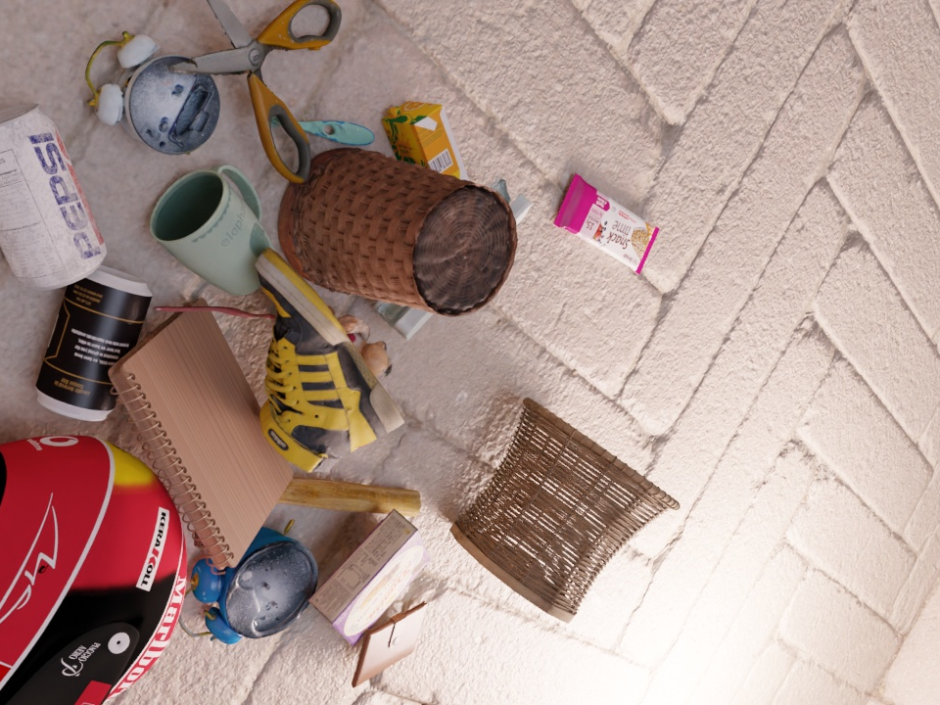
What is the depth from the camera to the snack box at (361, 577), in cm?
106.2
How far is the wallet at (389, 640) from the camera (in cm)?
114.9
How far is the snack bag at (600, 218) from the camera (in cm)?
117.2
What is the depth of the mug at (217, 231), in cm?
83.8
